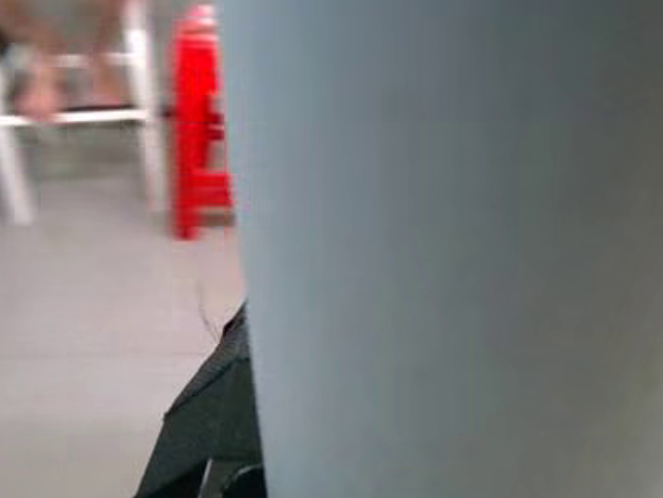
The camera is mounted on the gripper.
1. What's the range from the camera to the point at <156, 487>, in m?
0.07
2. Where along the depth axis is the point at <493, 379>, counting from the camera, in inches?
2
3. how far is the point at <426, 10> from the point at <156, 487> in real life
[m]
0.05
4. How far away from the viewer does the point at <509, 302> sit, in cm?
5
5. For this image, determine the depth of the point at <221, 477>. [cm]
6
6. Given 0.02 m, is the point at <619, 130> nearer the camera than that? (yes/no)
no
